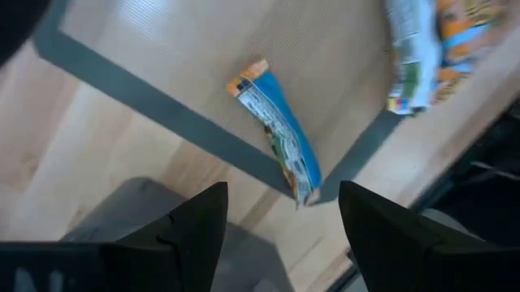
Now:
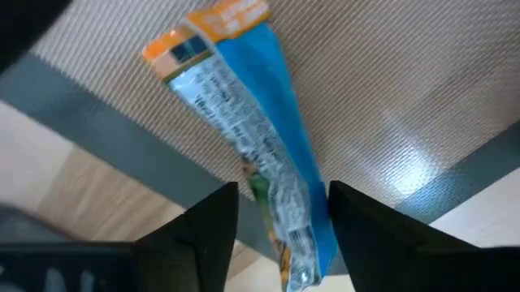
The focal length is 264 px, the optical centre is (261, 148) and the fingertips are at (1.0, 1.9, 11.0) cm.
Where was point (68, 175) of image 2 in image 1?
[179, 156]
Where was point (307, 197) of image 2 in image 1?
[297, 140]
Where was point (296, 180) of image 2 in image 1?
[291, 133]
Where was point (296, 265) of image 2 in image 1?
[300, 180]
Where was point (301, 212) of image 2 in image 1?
[297, 149]
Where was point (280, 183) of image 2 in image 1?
[285, 136]
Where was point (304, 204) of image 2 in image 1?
[297, 145]
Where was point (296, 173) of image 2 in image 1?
[291, 128]
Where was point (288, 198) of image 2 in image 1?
[289, 142]
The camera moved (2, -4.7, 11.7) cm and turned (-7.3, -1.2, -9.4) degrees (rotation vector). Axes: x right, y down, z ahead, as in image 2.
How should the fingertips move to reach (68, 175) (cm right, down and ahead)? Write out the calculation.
Match in image 1: (179, 156)
Lens distortion: small
With the camera's turn undone = (179, 156) rotated by (7.3, 1.2, 9.4) degrees = (187, 109)
Shift in x = 187 − 68 = 119 px
Pixels from centre = 187 − 261 = -74 px
Depth = (focal length × move right − pixels from centre × move ahead) / shift = (264 × 2 − (-74) × 11.7) / 119 = (528 − (-865.8)) / 119 = 1393.8 / 119 = 11.7 cm
Right of the camera = (x − centre x) × depth / focal length = (68 − 261) × 11.7 / 264 = -8.6 cm
Down from the camera = (y − centre y) × depth / focal length = (175 − 148) × 11.7 / 264 = 1.2 cm
From the fingertips = (right, down, depth) − fingertips = (-8.6, 1.2, 11.7) − (1.0, 1.9, 11.0) = (-9.6, -0.7, 0.7) cm
Between the fingers? no
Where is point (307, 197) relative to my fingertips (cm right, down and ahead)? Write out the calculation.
Match in image 1: (297, 140)
Lens distortion: small
With the camera's turn undone = (297, 140) rotated by (7.3, 1.2, 9.4) degrees = (307, 113)
Shift in y = 113 − 197 = -84 px
Pixels from centre = 113 − 148 = -35 px
Depth = (focal length × move down − pixels from centre × move ahead) / shift = (264 × (-4.7) − (-35) × 11.7) / (-84) = (-1240.8 − (-409.5)) / (-84) = -831.3 / (-84) = 9.9 cm
Right of the camera = (x − centre x) × depth / focal length = (307 − 261) × 9.9 / 264 = 1.7 cm
Down from the camera = (y − centre y) × depth / focal length = (197 − 148) × 9.9 / 264 = 1.8 cm
From the fingertips = (right, down, depth) − fingertips = (1.7, 1.8, 9.9) − (1.0, 1.9, 11.0) = (0.7, -0.1, -1.1) cm
Between the fingers? yes
